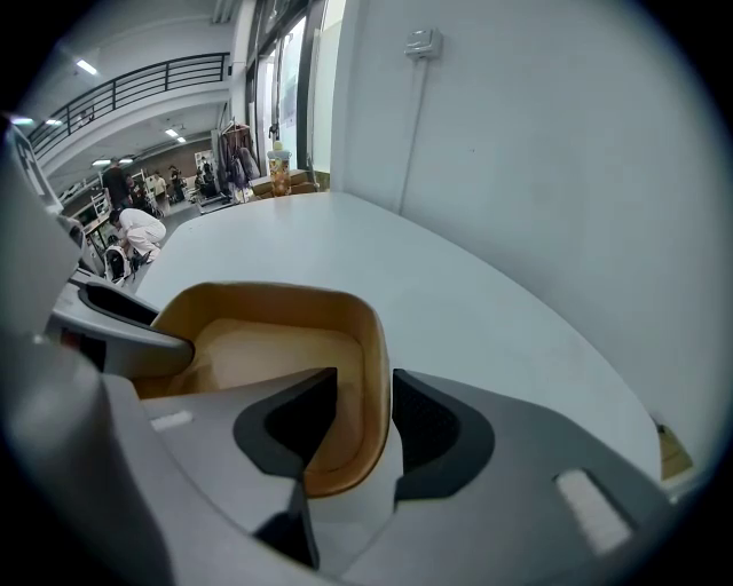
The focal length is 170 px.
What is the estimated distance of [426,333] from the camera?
0.17m

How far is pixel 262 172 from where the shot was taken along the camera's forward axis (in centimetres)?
221.2

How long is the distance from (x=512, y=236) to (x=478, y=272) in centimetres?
14.4

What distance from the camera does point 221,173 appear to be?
2.15 meters

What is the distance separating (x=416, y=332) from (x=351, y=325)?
83 mm

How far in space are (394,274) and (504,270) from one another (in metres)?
0.29

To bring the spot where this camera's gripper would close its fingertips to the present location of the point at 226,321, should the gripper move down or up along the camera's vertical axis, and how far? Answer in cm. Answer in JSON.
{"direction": "up", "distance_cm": 2.2}

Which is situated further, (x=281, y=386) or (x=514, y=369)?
(x=514, y=369)

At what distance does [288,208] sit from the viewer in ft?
1.49

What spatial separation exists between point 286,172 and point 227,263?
1.654ft

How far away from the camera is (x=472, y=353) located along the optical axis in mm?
158

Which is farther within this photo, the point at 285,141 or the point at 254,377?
the point at 285,141

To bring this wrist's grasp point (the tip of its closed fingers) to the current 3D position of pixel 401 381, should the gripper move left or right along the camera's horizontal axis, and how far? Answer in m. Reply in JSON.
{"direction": "right", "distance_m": 0.026}

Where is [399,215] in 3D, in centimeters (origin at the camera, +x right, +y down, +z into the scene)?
(10.4, -22.4, 52.0)

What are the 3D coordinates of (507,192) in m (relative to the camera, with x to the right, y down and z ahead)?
(0.297, -0.196, 0.275)

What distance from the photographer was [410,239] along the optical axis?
13.69 inches

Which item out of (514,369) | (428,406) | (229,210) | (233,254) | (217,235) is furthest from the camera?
(229,210)

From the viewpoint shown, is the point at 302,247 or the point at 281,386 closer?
the point at 281,386

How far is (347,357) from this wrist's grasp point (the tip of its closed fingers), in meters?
0.02

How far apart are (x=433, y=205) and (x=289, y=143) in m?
1.88

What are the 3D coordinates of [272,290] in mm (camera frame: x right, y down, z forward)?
(-70, 3, 119)

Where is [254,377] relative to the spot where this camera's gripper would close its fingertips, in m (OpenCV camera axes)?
(-0.080, 0.018, 0.005)

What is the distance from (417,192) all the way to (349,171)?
0.31 meters

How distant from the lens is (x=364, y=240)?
1.065 ft

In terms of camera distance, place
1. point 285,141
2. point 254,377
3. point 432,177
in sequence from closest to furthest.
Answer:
point 254,377 → point 432,177 → point 285,141

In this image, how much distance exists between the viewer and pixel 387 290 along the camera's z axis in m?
0.22

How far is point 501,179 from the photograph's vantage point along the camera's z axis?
274 mm
